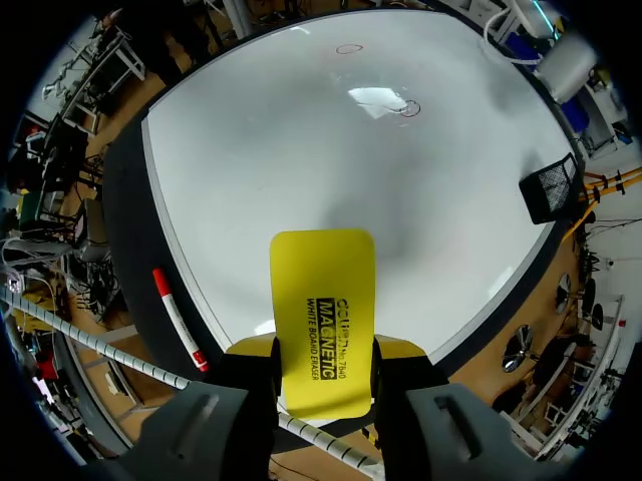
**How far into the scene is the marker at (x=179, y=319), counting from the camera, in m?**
Approximately 0.203m.

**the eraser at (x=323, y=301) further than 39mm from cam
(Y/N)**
Y

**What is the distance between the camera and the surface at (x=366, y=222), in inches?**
The depth is 8.2in.

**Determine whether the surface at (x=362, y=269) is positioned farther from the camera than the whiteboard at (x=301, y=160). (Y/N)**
N

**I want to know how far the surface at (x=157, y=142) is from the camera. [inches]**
Roughly 8.9in.

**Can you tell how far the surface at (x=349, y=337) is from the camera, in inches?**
The camera is 3.4in from the surface at (x=349, y=337).

